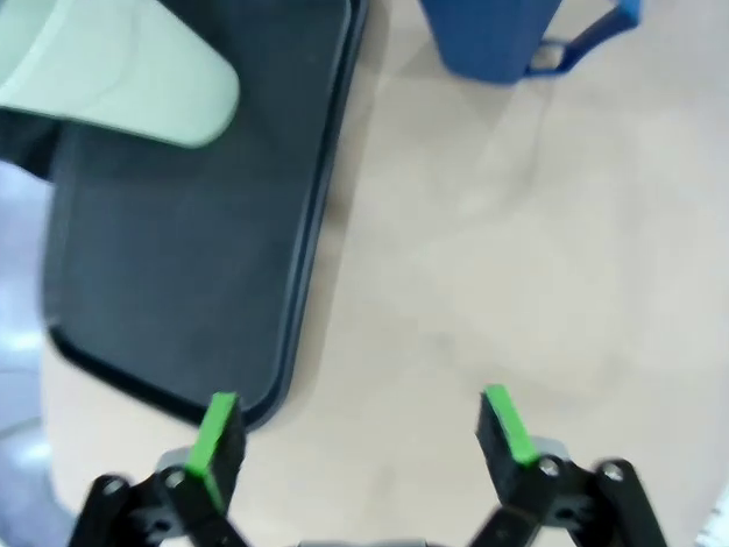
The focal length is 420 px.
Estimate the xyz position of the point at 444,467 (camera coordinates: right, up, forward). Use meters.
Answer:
(0.050, -0.120, 0.239)

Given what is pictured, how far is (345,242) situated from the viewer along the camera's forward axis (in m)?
0.251

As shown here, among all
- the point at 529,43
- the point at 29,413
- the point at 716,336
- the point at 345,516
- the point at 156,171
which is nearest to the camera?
the point at 529,43

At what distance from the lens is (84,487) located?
1.049ft

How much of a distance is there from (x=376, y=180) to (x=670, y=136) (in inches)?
7.39

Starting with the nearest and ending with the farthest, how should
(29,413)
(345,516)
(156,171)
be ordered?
1. (345,516)
2. (156,171)
3. (29,413)

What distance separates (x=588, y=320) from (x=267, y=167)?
21.6 cm

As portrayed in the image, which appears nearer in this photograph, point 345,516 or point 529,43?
point 529,43

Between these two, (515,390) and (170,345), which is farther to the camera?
(170,345)

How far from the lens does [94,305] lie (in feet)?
0.978

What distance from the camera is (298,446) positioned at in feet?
0.857

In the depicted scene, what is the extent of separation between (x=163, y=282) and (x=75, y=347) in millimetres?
127

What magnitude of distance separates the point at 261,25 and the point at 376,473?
314 millimetres

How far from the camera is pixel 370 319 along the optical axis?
9.76 inches

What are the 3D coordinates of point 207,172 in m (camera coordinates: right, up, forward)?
(-0.106, 0.069, 0.268)

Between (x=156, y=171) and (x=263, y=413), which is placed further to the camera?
(x=156, y=171)

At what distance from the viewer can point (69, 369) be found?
315mm

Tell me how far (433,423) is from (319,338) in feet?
0.285

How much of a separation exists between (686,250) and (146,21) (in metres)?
0.321

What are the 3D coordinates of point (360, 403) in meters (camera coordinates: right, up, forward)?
(-0.002, -0.080, 0.250)

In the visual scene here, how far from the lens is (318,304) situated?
255 millimetres

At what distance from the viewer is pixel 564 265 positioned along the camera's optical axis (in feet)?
0.725

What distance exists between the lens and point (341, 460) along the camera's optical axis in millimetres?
254
